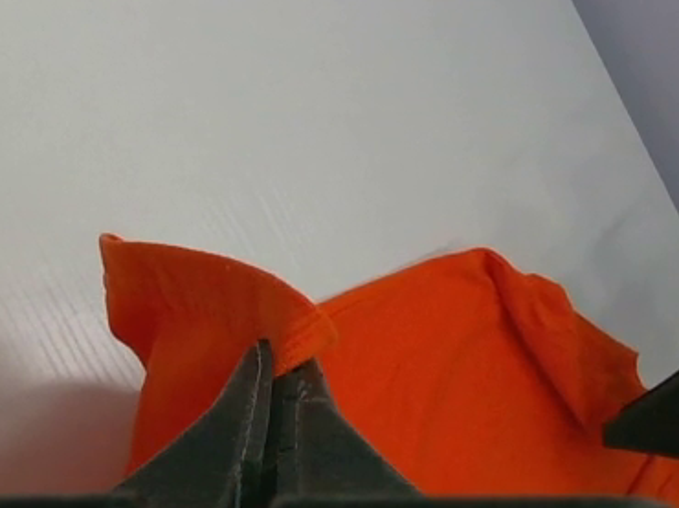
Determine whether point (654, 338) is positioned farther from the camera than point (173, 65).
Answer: Yes
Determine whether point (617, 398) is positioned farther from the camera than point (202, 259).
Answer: Yes
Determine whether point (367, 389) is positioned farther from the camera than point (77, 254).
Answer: Yes
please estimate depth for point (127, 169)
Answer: 32.9 cm
